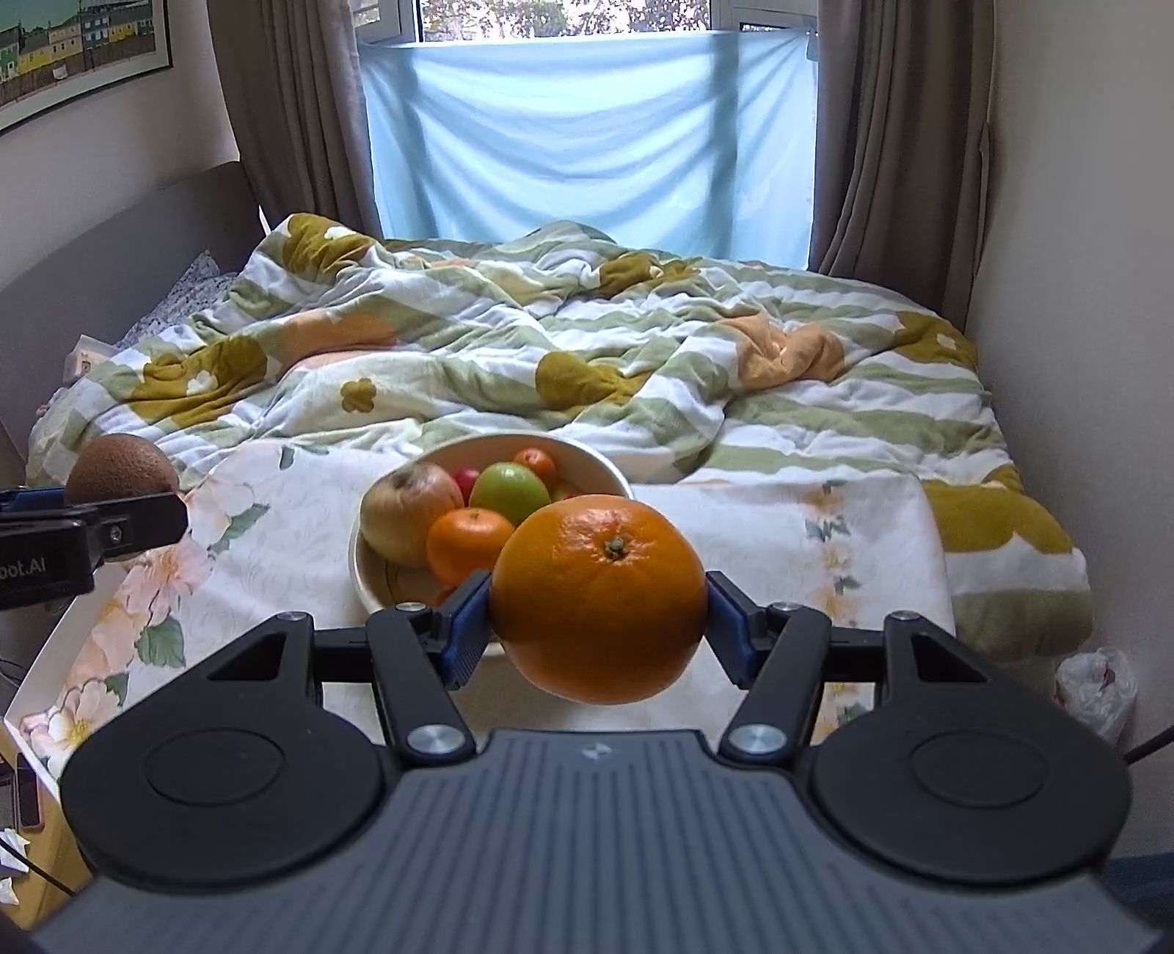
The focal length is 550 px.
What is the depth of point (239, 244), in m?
1.335
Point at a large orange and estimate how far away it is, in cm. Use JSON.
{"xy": [596, 591], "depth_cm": 10.9}
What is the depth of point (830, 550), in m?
0.358
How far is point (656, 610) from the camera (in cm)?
11.0
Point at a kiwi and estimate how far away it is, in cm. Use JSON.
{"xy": [124, 465], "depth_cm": 13.5}
